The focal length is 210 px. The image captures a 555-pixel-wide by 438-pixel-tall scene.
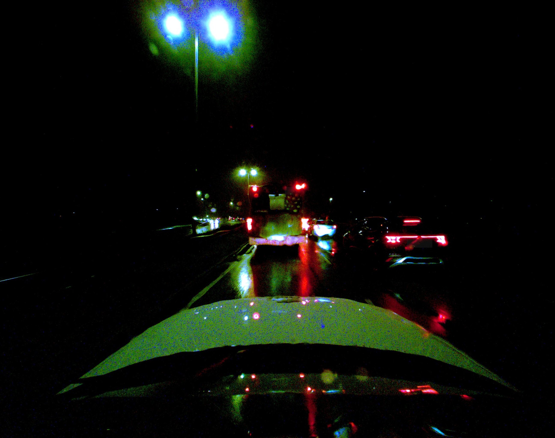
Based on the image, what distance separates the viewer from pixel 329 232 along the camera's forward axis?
1532cm

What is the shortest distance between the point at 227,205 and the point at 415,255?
64699 mm

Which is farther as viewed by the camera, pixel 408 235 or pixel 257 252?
pixel 257 252

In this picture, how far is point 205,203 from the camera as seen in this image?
64529mm

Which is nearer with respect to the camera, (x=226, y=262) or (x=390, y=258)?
(x=390, y=258)

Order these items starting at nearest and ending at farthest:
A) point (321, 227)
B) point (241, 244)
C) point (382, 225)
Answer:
point (382, 225), point (241, 244), point (321, 227)

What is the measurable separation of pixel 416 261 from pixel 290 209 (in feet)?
16.4

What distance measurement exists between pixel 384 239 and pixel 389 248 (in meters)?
0.25

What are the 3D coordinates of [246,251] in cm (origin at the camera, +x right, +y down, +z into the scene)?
(-164, 157, 966)

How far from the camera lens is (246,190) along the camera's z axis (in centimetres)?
898

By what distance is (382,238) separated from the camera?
536 cm

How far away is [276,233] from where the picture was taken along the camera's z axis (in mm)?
8875

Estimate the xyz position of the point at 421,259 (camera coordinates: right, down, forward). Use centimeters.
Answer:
(339, 100, 501)

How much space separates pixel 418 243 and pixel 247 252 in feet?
22.2

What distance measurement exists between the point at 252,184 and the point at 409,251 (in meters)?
6.29

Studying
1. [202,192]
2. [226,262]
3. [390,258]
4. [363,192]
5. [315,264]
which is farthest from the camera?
[202,192]

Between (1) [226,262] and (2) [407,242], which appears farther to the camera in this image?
(1) [226,262]

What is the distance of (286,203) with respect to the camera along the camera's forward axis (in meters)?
8.88

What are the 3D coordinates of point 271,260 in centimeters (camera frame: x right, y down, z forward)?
(-38, 162, 802)

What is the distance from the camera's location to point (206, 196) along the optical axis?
230ft

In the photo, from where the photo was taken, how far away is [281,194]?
8.89 metres

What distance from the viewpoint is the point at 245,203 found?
347 inches

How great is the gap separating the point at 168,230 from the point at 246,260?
2698 centimetres
